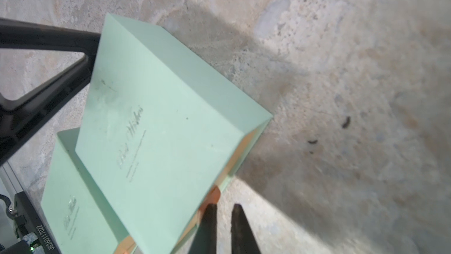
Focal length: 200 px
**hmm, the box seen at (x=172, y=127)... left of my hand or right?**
Left

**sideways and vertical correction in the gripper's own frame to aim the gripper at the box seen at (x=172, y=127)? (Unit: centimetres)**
Left: 2.4 centimetres and up: 4.0 centimetres

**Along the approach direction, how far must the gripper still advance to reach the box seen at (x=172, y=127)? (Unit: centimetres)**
1.1 centimetres

